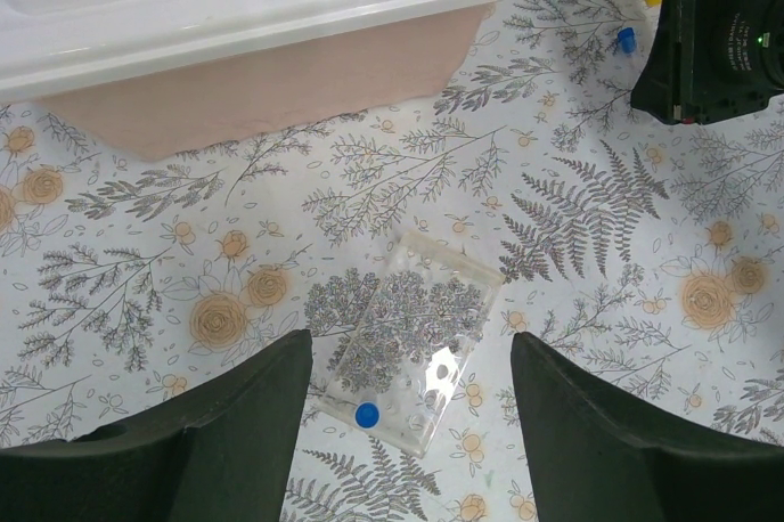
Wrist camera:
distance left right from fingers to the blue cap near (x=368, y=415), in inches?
Centering the tool tip on the blue cap near (x=368, y=415) calls for a sideways translation of 1 inch left.
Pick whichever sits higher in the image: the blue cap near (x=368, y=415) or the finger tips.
In the image, the finger tips appear higher than the blue cap near (x=368, y=415).
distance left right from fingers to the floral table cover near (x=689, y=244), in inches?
Centering the tool tip on the floral table cover near (x=689, y=244) calls for a sideways translation of 8 inches right.
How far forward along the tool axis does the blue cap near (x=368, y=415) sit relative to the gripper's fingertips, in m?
The axial distance from the jaws to the blue cap near (x=368, y=415) is 0.03 metres.
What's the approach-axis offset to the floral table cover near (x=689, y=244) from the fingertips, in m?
The approach depth from the fingertips to the floral table cover near (x=689, y=244) is about 0.19 metres.
